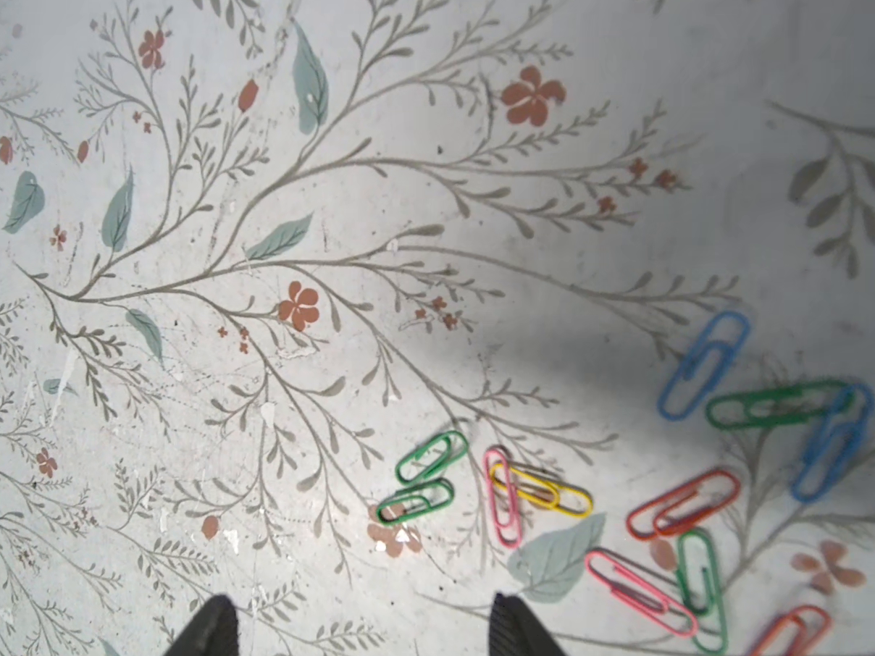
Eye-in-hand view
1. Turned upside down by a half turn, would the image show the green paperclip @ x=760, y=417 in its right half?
no
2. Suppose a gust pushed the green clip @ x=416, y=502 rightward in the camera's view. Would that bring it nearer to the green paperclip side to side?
yes
